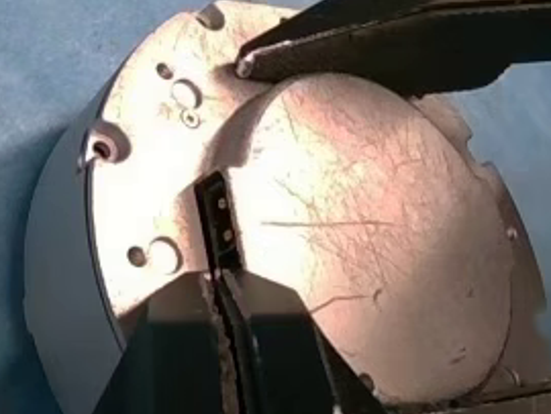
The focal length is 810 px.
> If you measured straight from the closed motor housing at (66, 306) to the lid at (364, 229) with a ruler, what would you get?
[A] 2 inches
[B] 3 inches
A
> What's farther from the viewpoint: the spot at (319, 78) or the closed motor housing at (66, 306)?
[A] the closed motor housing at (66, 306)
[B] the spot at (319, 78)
B
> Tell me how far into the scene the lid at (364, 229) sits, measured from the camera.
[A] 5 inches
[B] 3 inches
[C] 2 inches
A
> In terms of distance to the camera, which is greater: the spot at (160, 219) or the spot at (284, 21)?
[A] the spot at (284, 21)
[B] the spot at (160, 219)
A
